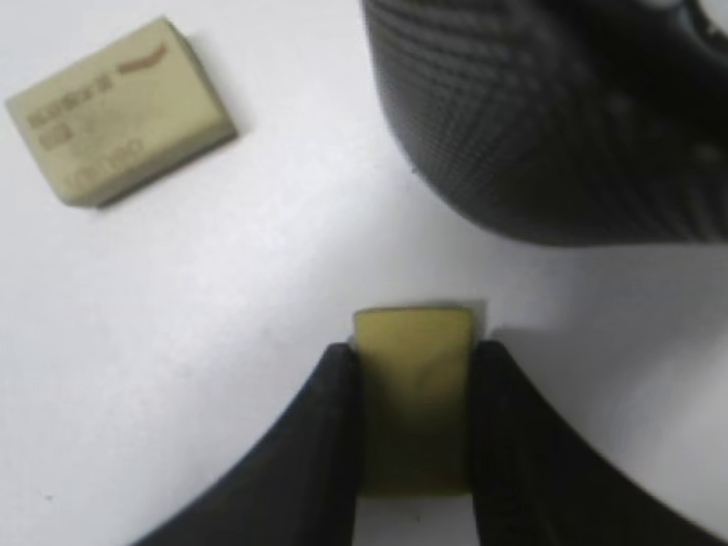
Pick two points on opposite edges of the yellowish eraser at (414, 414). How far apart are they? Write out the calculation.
Actual size ≈ 3.2 cm
Endpoints: (414, 309), (414, 495)
Apparent size = 495 − 309 = 186 px
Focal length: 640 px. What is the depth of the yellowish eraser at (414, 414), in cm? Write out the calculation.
Distance from the camera = focal length × actual size ÷ apparent size = 640 × 3.2 ÷ 186 = 11.0 cm
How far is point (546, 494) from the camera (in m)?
0.073
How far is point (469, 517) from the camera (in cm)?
12.4
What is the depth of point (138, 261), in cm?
12.0
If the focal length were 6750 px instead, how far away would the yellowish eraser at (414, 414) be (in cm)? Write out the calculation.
Distance from the camera = focal length × actual size ÷ apparent size = 6750 × 3.2 ÷ 186 = 116.1 cm
